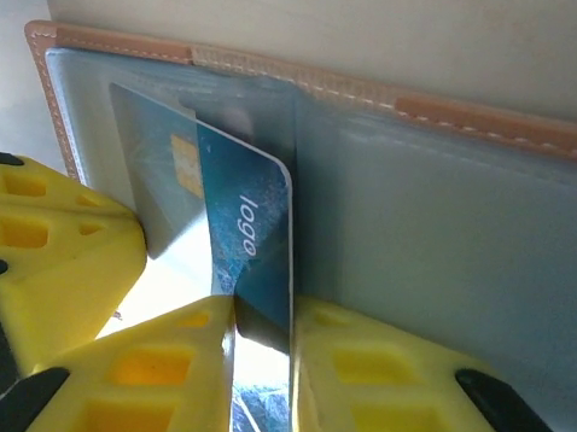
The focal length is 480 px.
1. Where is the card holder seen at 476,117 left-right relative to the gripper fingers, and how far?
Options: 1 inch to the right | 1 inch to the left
1 inch to the right
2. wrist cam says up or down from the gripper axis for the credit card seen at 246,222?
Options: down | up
up
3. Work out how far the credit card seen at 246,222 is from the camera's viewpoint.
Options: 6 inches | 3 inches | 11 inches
3 inches
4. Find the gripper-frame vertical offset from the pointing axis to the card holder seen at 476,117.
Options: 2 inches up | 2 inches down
2 inches up
